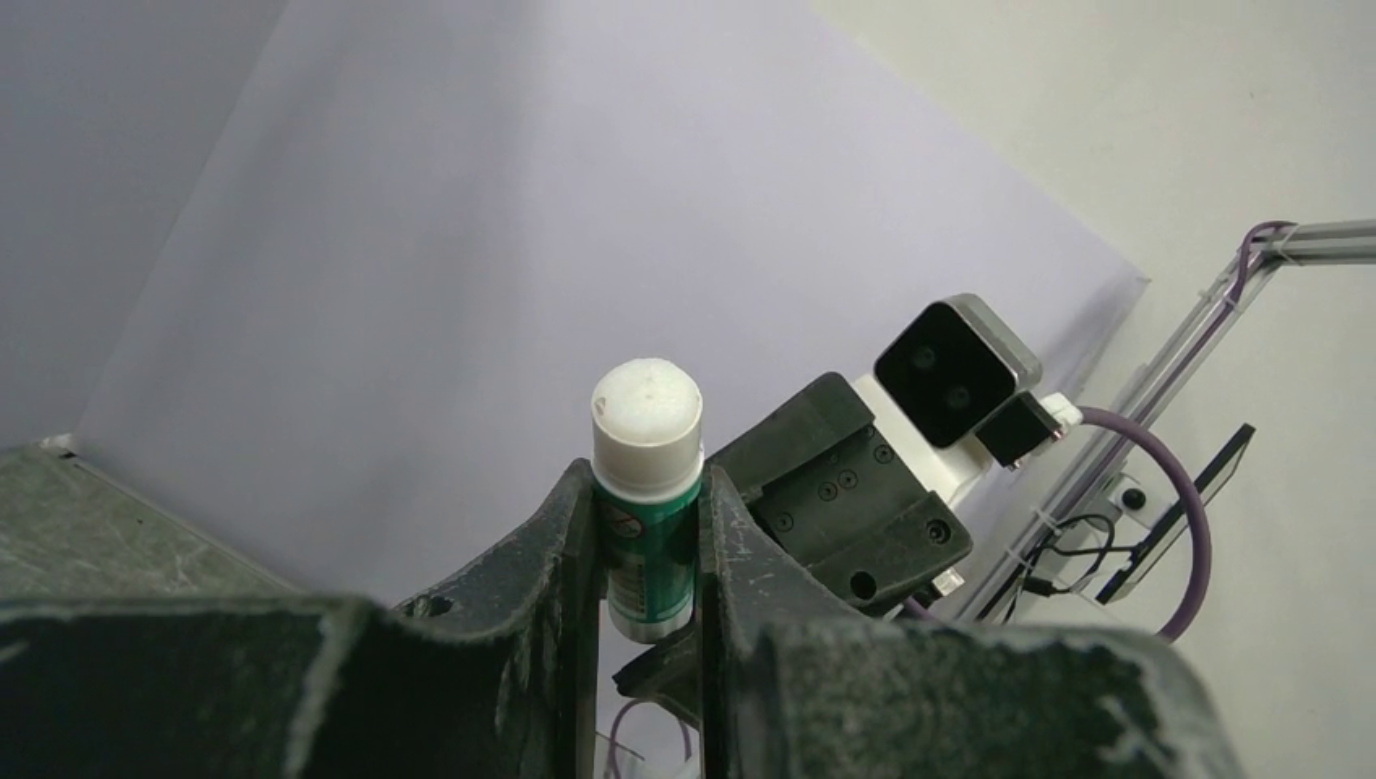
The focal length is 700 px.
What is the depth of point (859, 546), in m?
0.21
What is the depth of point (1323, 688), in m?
1.06
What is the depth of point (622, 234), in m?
0.80
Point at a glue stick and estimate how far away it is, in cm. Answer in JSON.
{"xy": [646, 398], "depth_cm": 10.9}
